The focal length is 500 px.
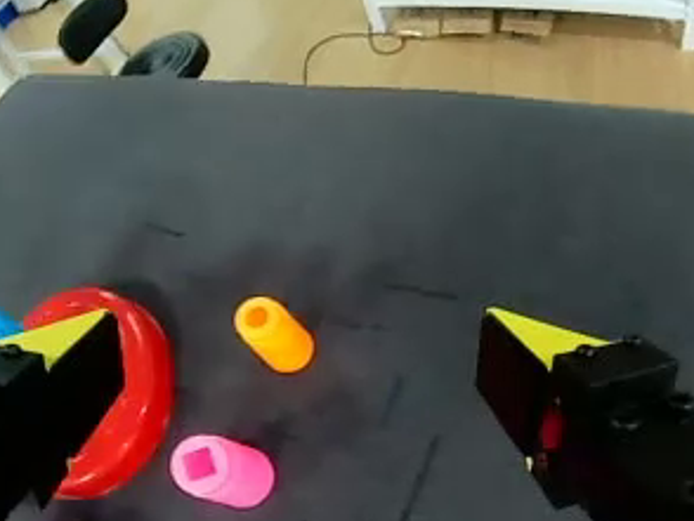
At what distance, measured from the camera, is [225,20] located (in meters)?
2.06

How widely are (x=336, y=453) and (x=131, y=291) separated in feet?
0.71

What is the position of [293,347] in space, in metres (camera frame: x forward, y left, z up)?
(0.299, 0.031, -0.054)

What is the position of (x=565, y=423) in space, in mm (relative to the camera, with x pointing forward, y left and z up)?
(77, -37, -30)

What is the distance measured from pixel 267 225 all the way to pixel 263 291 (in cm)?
5.8

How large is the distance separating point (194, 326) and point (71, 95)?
45.2 cm

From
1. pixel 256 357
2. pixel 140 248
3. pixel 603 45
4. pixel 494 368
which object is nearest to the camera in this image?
pixel 494 368

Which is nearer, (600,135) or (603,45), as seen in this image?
(600,135)

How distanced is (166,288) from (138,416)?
0.12m

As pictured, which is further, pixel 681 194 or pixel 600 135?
pixel 600 135

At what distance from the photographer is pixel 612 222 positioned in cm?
30.4

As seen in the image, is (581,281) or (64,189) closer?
(581,281)

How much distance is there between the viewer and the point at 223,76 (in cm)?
180.5

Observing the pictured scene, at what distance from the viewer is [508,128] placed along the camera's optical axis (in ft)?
1.21

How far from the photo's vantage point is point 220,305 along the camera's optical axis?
0.36m

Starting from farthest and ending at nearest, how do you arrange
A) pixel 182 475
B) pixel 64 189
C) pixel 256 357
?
pixel 64 189 → pixel 256 357 → pixel 182 475

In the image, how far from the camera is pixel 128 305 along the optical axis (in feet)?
1.16

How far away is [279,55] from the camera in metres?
1.78

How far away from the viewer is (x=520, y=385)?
94mm

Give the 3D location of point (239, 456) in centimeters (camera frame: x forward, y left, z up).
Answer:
(25.3, 5.5, -10.9)

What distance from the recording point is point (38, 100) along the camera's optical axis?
0.62m

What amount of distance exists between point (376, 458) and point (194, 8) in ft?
8.31

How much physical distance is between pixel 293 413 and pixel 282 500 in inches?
2.26
